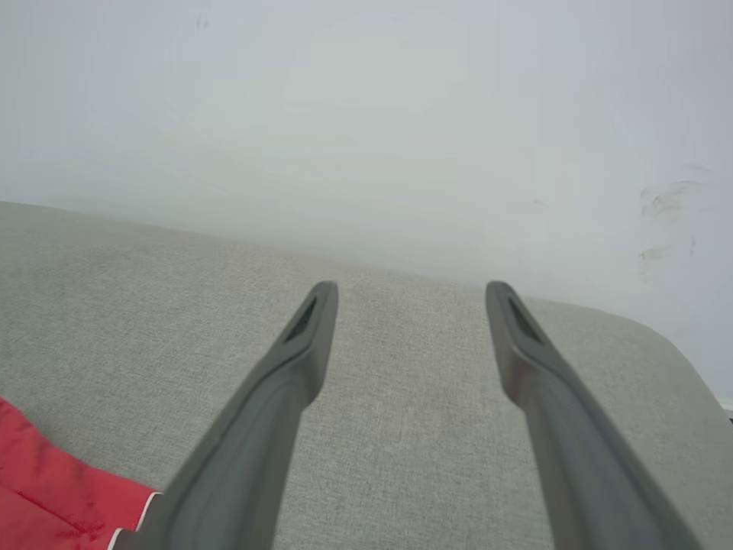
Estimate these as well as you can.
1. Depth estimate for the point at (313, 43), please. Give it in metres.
0.542
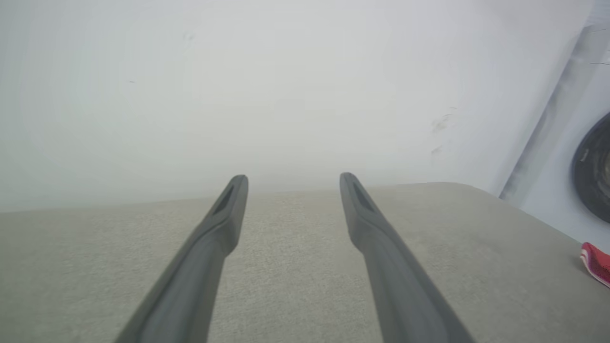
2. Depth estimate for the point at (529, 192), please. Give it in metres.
0.913
